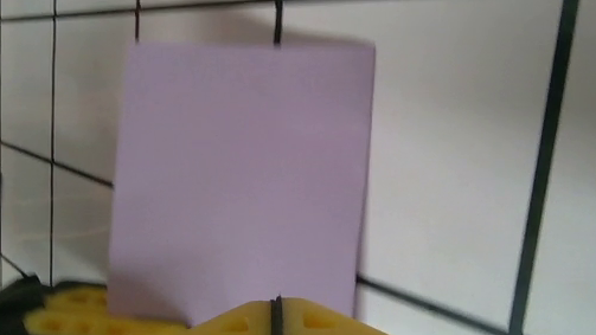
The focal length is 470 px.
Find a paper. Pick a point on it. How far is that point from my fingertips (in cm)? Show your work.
Where the fingertips would meet: pixel (277, 326), depth ≈ 9.3 cm
Paper: pixel (242, 167), depth ≈ 18.6 cm
Ahead = object depth - fingertip depth = 18.6 - 9.3 = 9.3 cm
Right of the fingertips ≈ -1.2 cm
Down from the fingertips ≈ -2.9 cm
Distance = sqrt(ahead^2 + right^2 + down^2) = sqrt(9.3^2 + (-1.2)^2 + (-2.9)^2) = 9.8 cm
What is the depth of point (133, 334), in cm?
17.4
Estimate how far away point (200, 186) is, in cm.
18.9
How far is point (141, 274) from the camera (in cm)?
18.6
